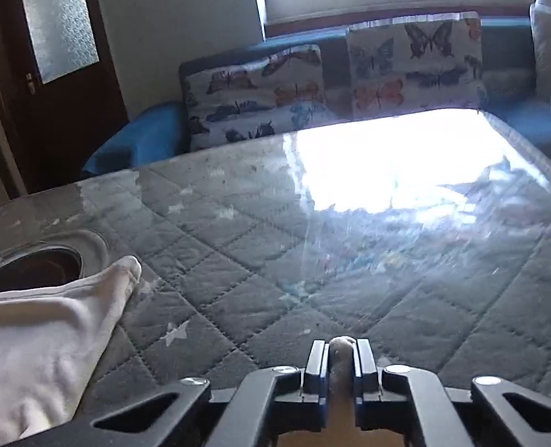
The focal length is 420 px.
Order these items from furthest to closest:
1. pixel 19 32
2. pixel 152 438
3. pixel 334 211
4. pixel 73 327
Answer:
pixel 19 32 → pixel 334 211 → pixel 73 327 → pixel 152 438

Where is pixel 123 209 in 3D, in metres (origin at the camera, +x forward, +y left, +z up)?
(0.502, 0.193, 0.020)

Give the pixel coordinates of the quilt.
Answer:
[394, 266]

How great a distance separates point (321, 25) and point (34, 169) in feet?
6.31

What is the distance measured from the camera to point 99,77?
6.842ft

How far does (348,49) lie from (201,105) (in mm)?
680

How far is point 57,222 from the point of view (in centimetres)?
52.7

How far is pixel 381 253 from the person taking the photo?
1.003 ft

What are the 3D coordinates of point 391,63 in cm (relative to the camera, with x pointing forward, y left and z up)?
(164.2, -47.8, 69.6)

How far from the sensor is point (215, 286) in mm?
315

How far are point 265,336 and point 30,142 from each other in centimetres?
264.5

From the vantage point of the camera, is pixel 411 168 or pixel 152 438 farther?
pixel 411 168

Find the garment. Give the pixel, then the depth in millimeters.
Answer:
[3,356], 292 millimeters

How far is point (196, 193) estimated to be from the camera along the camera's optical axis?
48.8 cm

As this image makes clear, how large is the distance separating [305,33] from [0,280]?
187.6cm

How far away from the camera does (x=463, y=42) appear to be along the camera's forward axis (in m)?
1.57

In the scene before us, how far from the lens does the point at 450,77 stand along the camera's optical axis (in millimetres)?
1602

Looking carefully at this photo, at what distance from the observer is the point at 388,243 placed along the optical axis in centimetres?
31.6

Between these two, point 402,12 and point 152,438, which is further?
point 402,12
